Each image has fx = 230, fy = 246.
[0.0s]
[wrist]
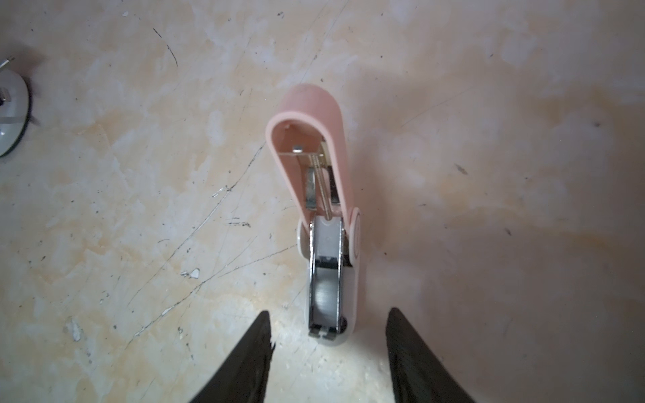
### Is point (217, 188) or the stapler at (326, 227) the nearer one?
the stapler at (326, 227)

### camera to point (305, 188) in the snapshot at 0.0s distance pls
9.7 centimeters

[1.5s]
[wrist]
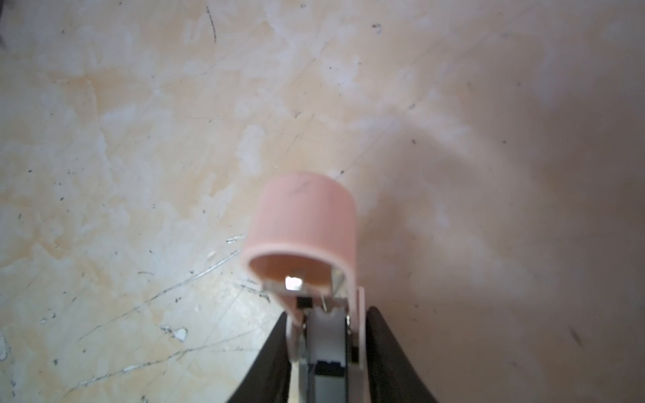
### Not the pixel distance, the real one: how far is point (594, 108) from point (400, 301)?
10.9 centimeters

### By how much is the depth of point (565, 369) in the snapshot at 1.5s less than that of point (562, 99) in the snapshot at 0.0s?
2.1 centimeters

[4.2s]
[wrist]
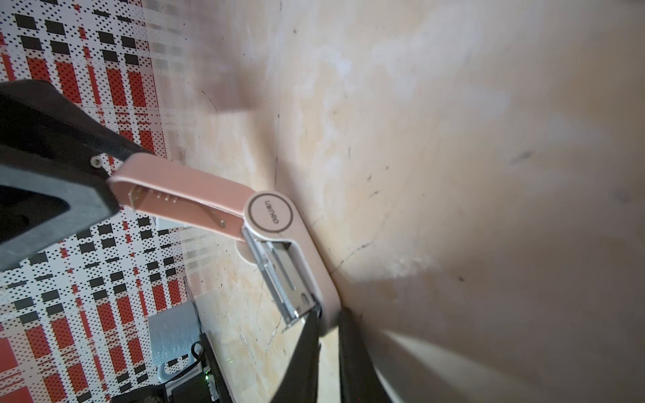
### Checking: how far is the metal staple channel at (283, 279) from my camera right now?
9.4 centimeters

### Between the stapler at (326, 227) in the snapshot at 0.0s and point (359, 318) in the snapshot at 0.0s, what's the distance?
5.1 centimeters

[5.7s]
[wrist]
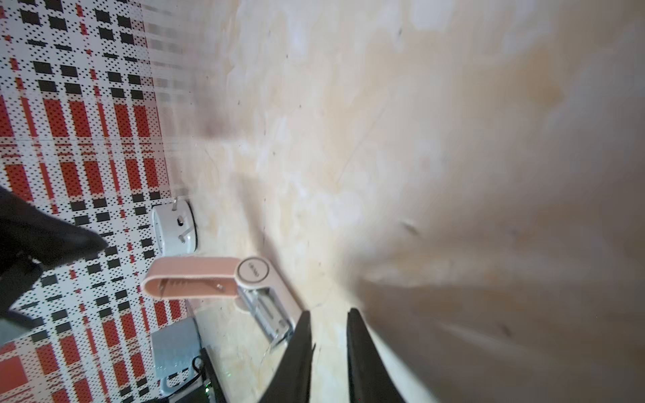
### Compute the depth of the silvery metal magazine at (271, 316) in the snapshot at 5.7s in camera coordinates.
13.9 centimeters

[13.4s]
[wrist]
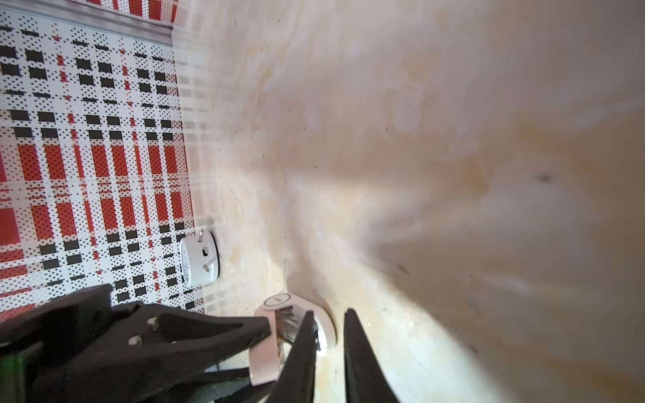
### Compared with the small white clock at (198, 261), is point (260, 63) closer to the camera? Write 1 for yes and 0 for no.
1

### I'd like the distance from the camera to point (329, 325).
14.6 centimeters

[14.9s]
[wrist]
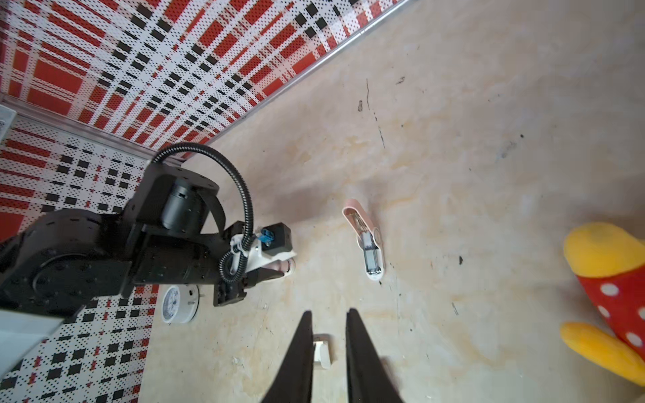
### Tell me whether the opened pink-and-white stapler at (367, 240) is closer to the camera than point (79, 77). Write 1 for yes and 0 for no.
1

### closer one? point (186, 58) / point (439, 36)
point (439, 36)

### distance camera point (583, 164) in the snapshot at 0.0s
10.1 centimeters

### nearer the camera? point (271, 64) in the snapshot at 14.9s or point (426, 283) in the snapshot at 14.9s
point (426, 283) in the snapshot at 14.9s

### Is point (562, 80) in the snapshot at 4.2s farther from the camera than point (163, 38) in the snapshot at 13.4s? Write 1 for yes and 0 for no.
0

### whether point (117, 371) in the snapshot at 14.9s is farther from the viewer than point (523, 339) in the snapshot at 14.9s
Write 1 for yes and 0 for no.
1

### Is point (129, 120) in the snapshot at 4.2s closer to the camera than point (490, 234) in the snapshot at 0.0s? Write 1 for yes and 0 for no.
0

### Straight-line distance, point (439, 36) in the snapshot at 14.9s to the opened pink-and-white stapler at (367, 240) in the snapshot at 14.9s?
32.0 centimeters

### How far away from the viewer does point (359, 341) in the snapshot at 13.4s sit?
7.4 centimeters

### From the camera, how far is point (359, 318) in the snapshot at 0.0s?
11.9 centimeters

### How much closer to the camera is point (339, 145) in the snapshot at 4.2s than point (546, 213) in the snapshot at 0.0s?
2.1 centimeters

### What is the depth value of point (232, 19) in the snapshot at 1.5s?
12.7 centimeters

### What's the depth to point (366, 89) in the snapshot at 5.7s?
8.1 centimeters

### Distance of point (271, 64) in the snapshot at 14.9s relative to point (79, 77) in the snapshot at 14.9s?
46.0 centimeters

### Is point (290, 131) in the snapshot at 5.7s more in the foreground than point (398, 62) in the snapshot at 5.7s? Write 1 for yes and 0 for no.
0

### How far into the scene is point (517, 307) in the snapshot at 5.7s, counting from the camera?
5.6 centimeters

